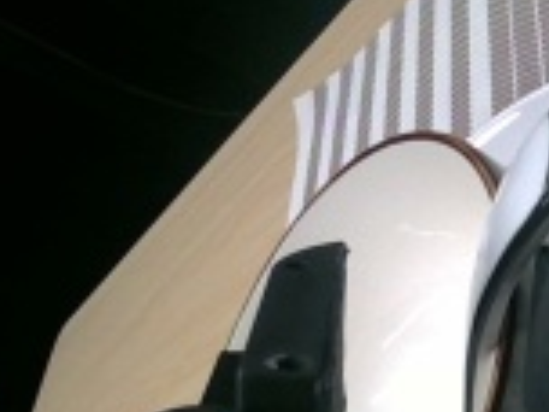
is pixel x=341, y=81 closer than 90 cm to the camera
Reply YES or NO.
Answer:
YES
Work out how far the white spoon at x=525, y=222 is from the camera's viewpoint.
Answer:
8 cm
In terms of distance to the camera, which is greater: pixel x=290, y=196 or pixel x=521, y=254?
Answer:
pixel x=290, y=196
What's the camera's distance to pixel x=287, y=215?
Answer:
42 cm
So how far away from us is pixel x=117, y=211 in this picture?
Answer:
169 cm
